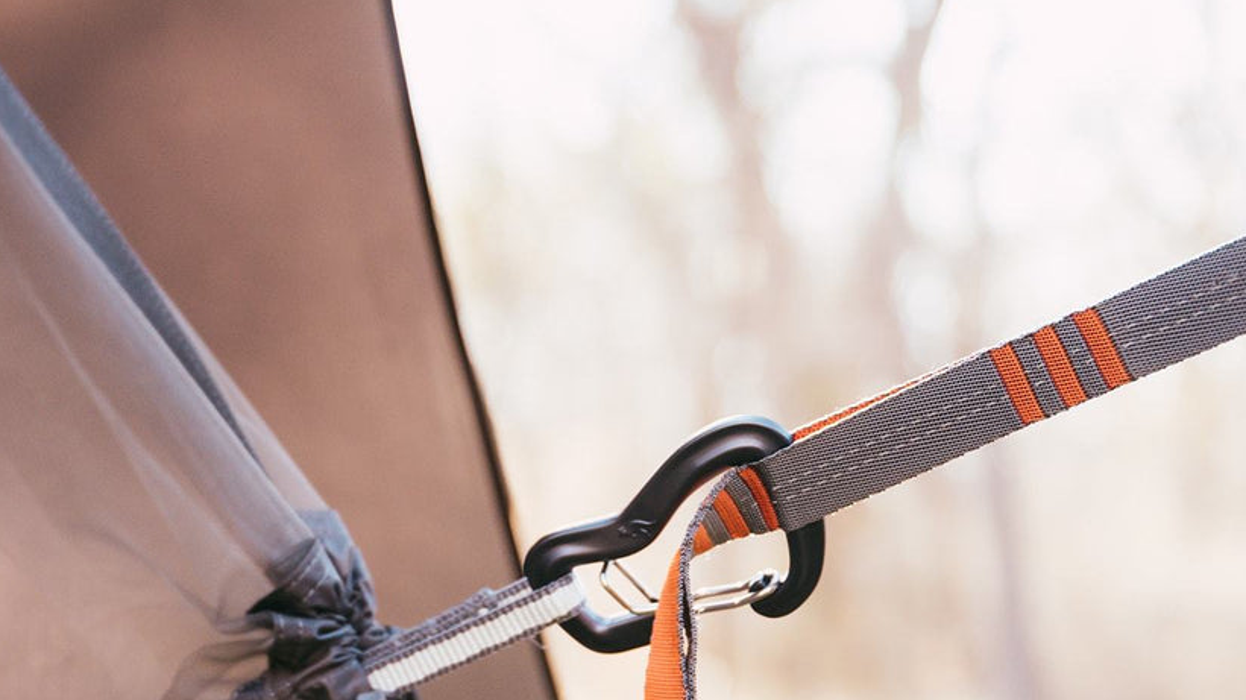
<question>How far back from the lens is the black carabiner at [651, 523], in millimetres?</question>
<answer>Around 595 mm</answer>
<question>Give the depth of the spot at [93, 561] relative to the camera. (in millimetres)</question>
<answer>Around 664 mm</answer>
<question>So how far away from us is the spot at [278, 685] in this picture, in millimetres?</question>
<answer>Around 642 mm</answer>
